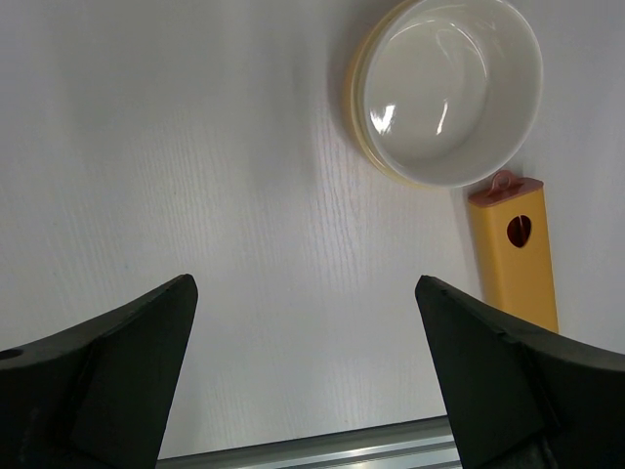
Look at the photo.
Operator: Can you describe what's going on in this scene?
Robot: A gripper with two dark jaws is open over a pale, faintly grained surface. Towards the upper right there is a glossy, light-coloured bowl with a yellowish outside, and near it lies a yellow-orange object with a reddish end and a dark round hole. A metallic strip runs along the bottom edge of the surface.
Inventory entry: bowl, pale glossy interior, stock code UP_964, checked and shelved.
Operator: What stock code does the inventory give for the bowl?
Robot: The inventory lists the bowl under stock code UP_964.
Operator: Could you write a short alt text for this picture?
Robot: A robot gripper's dark jaws frame a pale surface with a shiny bowl and a yellow-orange object on it.
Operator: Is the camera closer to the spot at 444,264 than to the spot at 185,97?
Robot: No
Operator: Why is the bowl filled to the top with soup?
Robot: The bowl isn't filled with soup; it looks empty, with only light reflecting off its inside.
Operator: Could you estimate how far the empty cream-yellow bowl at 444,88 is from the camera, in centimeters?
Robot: 27.1 cm
